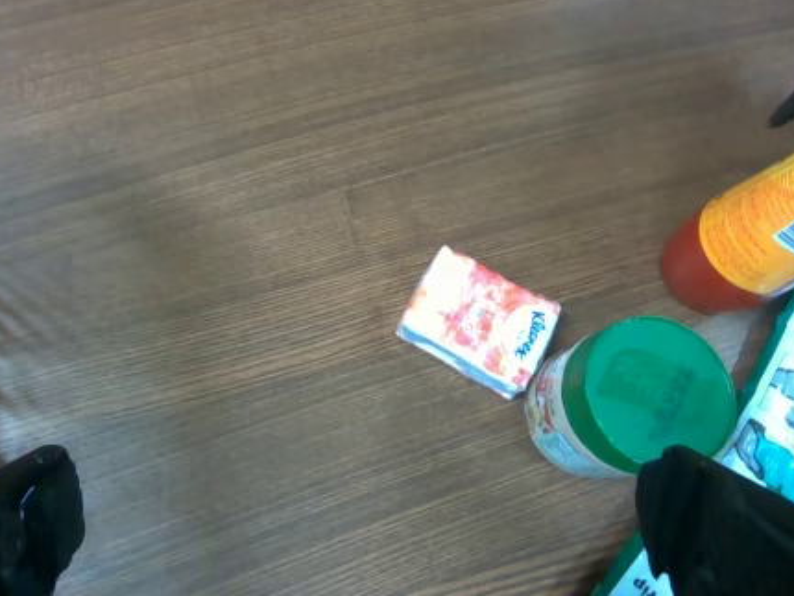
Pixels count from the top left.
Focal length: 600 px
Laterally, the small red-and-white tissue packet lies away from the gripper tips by 2.2 in to the right.
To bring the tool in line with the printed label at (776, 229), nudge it right.
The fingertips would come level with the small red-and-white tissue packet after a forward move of 7.9 in.
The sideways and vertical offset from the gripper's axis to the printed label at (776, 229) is 7.5 in to the right and 1.4 in down.
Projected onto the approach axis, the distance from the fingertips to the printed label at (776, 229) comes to 7.3 in.
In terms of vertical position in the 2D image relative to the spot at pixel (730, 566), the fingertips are further up.
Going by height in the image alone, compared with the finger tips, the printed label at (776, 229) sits higher.
